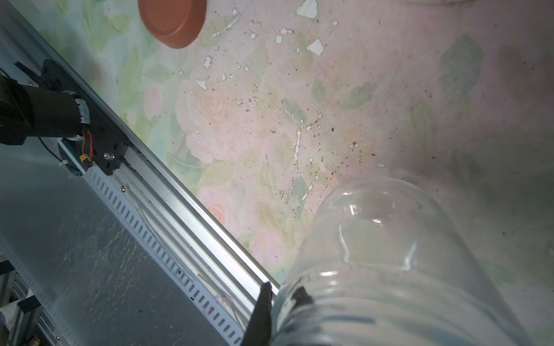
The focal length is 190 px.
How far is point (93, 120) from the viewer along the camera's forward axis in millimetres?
292

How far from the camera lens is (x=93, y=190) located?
0.331 meters

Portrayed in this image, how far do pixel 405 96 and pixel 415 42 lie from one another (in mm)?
42

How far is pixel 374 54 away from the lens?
7.16 inches

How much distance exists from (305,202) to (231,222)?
103 millimetres

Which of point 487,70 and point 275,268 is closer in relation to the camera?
point 487,70

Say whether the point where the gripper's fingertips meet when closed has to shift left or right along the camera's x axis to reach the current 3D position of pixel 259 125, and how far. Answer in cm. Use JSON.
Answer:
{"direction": "left", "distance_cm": 2.4}

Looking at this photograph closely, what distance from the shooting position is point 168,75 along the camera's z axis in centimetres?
25.2

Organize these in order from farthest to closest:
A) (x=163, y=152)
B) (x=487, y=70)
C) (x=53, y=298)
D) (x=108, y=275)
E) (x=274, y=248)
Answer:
1. (x=53, y=298)
2. (x=108, y=275)
3. (x=163, y=152)
4. (x=274, y=248)
5. (x=487, y=70)

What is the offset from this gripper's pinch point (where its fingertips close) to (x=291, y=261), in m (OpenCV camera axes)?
(0.014, 0.043, 0.142)

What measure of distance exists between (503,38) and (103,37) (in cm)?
45.2

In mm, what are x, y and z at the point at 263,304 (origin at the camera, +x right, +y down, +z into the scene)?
(-6, 46, 78)

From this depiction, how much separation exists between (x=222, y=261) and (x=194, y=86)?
0.219 m

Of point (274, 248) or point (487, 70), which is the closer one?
point (487, 70)

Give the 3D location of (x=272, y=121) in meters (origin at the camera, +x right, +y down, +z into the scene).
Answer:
(-0.008, -0.061, 0.219)

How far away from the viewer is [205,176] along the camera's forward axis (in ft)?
0.845

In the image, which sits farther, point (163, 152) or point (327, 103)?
point (163, 152)

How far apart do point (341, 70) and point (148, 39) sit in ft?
0.825

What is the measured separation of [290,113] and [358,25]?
9.7 cm

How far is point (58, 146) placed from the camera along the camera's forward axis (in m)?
0.343

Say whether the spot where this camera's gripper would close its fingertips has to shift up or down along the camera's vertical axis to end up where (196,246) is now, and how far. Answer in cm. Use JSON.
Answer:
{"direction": "down", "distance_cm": 4.0}

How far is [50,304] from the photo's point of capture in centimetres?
43.4

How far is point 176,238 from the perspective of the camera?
28.6 centimetres

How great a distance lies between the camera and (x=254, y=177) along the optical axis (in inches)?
9.27

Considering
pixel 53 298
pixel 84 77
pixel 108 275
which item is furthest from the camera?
pixel 53 298

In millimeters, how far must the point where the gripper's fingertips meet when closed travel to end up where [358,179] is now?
142

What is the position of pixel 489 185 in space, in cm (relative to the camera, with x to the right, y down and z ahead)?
(18.3, 0.4, 16.9)
